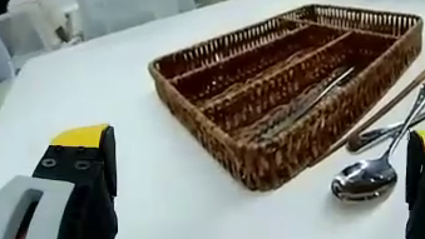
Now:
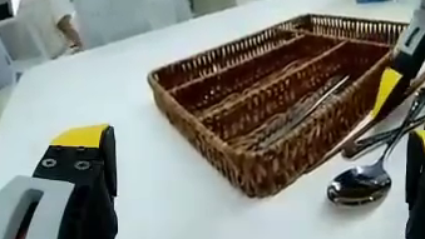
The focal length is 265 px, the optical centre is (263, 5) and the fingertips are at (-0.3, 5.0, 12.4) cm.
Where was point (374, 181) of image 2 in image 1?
[380, 176]
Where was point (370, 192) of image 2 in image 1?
[376, 187]
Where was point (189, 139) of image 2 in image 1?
[190, 130]
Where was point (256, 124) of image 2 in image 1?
[259, 115]
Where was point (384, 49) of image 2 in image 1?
[389, 40]
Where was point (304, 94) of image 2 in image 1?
[307, 85]
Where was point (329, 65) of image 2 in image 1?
[333, 56]
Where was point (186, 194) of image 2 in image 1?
[186, 187]
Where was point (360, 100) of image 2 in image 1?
[365, 92]
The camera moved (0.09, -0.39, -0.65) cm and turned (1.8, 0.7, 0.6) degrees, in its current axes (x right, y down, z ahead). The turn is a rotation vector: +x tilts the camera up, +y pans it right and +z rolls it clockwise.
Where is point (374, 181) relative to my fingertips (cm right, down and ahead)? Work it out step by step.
Match in image 1: (380, 176)
Lens distortion: too large to triangulate
Depth ~ 14.8 cm
Right of the camera ~ 8.0 cm
Down from the camera ~ 12.8 cm
Offset = (right, down, depth) - fingertips = (8.0, 12.8, 14.8) - (-0.3, 5.0, 12.4) = (8.3, 7.8, 2.4) cm
Between the fingers? no
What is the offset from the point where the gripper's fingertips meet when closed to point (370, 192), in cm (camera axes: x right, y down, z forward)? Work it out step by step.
Match in image 1: (376, 187)
Lens distortion: too large to triangulate
Depth ~ 14.1 cm
Right of the camera ~ 7.5 cm
Down from the camera ~ 13.2 cm
Offset = (right, down, depth) - fingertips = (7.5, 13.2, 14.1) - (-0.3, 5.0, 12.4) = (7.8, 8.2, 1.7) cm
Between the fingers? no
